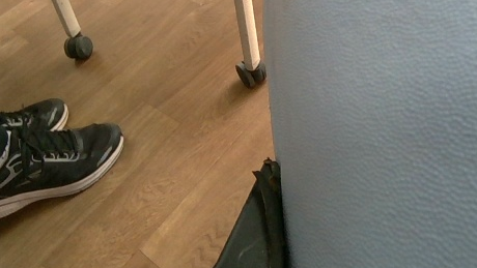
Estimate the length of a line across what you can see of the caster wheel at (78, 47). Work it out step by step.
Physical size ≈ 5.6 cm
Opposite edges: (64, 47), (92, 47)
Size in the image = 92 - 64 = 28 px
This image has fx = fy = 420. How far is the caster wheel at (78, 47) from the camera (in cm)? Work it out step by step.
Depth = focal length · physical size / size in the image = 420 · 5.6 / 28 = 84.0 cm
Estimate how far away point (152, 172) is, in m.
0.68
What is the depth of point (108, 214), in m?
0.64
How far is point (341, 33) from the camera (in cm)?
6.7
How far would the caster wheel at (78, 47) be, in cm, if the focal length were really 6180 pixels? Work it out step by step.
Depth = focal length · physical size / size in the image = 6180 · 5.6 / 28 = 1236.0 cm
